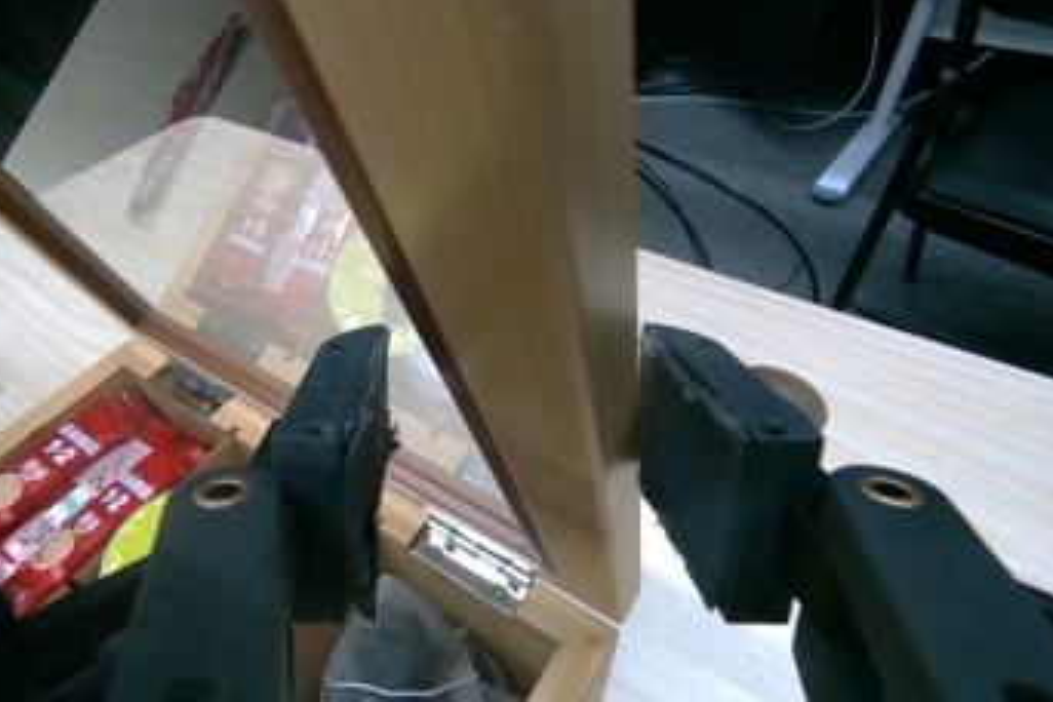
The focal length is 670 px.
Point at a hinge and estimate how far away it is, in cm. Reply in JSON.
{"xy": [481, 564], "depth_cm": 20.4}
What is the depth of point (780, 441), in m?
0.067
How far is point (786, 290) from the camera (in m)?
1.327
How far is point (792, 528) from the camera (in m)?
0.068
